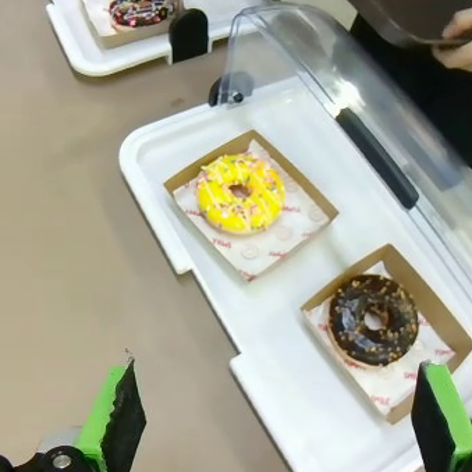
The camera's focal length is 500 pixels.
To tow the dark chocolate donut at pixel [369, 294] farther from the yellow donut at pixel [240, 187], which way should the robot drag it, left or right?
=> right
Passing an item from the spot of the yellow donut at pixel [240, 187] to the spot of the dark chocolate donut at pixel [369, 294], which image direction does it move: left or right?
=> right
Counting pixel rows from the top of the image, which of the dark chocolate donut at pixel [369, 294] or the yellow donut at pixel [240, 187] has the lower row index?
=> the yellow donut
